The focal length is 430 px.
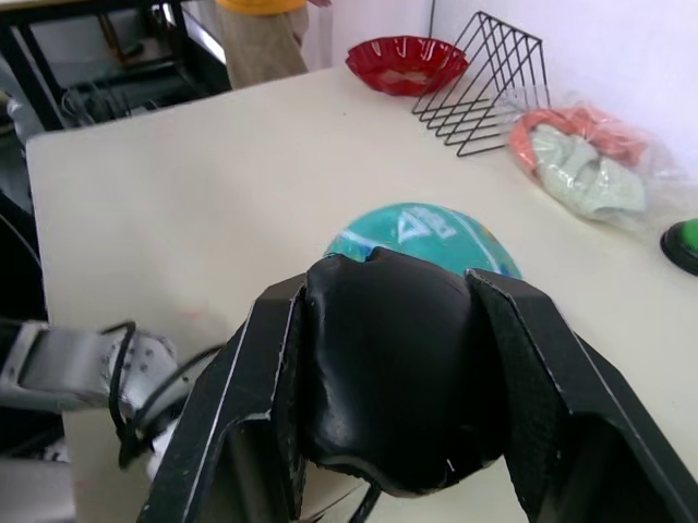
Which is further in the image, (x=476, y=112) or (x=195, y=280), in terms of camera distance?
(x=476, y=112)

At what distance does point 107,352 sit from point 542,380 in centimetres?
33.7

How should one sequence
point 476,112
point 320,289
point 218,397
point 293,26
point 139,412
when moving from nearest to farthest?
1. point 218,397
2. point 320,289
3. point 139,412
4. point 476,112
5. point 293,26

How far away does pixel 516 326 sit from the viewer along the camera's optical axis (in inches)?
2.75

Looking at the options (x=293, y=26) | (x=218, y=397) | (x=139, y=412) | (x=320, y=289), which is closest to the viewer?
(x=218, y=397)

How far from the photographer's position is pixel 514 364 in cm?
7.1

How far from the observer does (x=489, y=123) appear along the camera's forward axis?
0.735 m

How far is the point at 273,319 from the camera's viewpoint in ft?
0.236

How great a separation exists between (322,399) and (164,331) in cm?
41.6

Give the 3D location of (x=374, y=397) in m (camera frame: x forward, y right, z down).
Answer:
(0.068, 0.004, 0.021)

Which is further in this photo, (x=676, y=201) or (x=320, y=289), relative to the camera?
(x=676, y=201)

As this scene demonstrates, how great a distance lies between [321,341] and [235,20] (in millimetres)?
1289

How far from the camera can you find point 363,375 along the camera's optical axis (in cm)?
6.9

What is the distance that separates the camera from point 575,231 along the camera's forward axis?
0.549 m

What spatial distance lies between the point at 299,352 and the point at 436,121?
73.9 centimetres

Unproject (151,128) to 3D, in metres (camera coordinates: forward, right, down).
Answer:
(0.751, -0.347, -0.235)

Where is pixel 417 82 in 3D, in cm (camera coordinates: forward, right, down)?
(79.5, 13.0, -33.3)

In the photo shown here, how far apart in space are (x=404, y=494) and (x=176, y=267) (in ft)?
1.601

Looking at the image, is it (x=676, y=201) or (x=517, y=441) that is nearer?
(x=517, y=441)

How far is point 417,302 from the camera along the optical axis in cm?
7.9

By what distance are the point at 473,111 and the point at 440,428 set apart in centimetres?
79.0

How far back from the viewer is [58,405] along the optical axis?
30.9cm

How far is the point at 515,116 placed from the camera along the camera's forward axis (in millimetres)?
754
